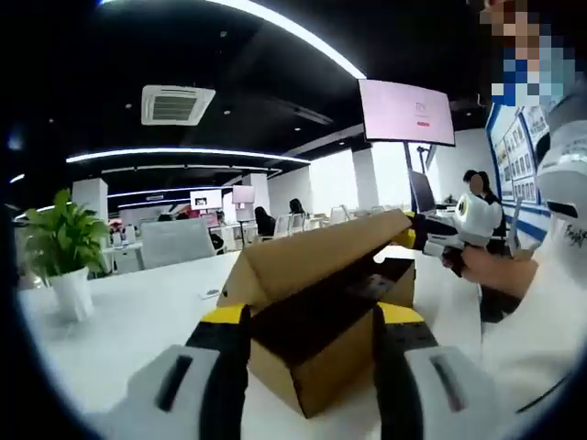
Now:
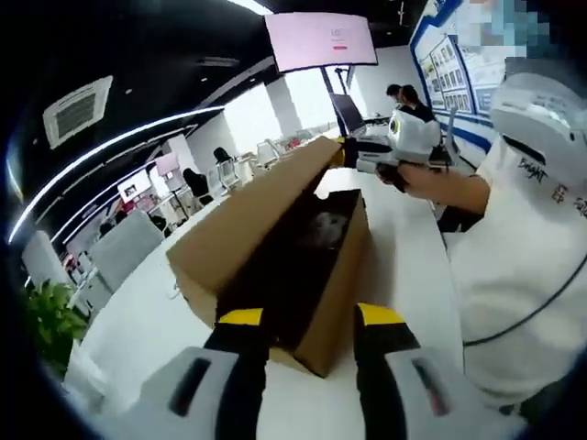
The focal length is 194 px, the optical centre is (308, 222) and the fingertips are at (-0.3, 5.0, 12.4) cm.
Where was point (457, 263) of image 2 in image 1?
[489, 344]
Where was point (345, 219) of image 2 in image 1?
[391, 283]
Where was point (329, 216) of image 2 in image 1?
[379, 278]
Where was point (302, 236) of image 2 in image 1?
[350, 285]
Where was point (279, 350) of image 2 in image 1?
[279, 364]
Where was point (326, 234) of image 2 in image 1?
[371, 291]
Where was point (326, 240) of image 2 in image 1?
[370, 295]
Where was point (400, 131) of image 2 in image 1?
[467, 212]
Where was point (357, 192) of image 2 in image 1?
[410, 262]
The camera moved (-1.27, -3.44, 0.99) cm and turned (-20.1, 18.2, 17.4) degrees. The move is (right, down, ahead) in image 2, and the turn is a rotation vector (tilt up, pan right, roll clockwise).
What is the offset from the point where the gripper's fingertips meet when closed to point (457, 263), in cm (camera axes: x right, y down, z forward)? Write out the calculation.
Match in image 1: (489, 344)
Lens distortion: too large to triangulate
Depth by eye ≈ 21.7 cm
Right of the camera ≈ 21.9 cm
Down from the camera ≈ 6.0 cm
Offset = (right, down, depth) − fingertips = (21.9, 6.0, 21.7) − (-0.3, 5.0, 12.4) = (22.2, 1.0, 9.3) cm
Between the fingers? no
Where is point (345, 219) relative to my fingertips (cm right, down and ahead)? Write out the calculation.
Match in image 1: (391, 283)
Lens distortion: too large to triangulate
Depth by eye ≈ 32.0 cm
Right of the camera = (x − centre x) × depth / focal length = (345 − 308) × 32.0 / 194 = 6.1 cm
Down from the camera = (y − centre y) × depth / focal length = (219 − 222) × 32.0 / 194 = -0.5 cm
Offset = (right, down, depth) − fingertips = (6.1, -0.5, 32.0) − (-0.3, 5.0, 12.4) = (6.4, -5.5, 19.6) cm
Between the fingers? no
